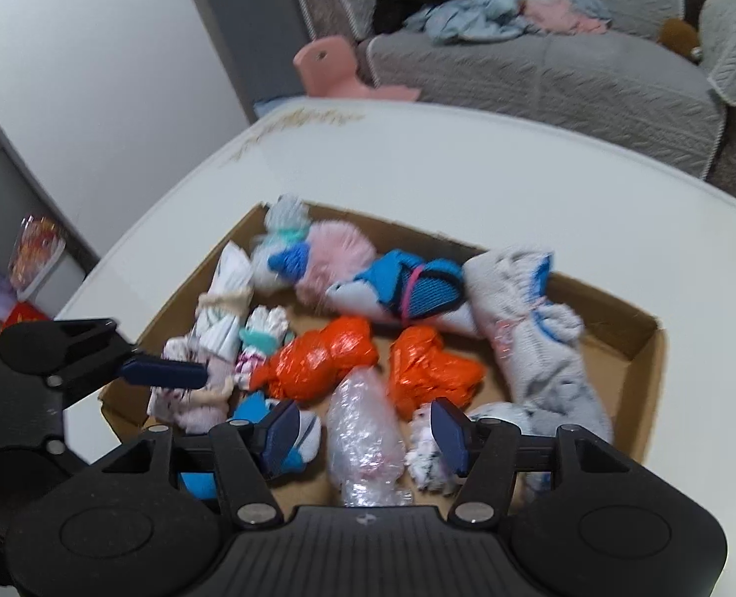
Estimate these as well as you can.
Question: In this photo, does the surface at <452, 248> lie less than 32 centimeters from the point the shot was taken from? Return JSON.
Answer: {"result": true}

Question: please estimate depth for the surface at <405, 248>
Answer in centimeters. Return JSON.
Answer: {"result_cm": 22.3}

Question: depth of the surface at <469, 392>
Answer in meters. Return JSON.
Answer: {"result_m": 0.172}

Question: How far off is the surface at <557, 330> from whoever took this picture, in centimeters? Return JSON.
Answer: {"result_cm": 14.6}

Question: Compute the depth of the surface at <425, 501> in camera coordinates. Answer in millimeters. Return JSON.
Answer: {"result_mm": 157}

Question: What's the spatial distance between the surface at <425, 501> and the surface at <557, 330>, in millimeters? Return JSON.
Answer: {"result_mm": 102}

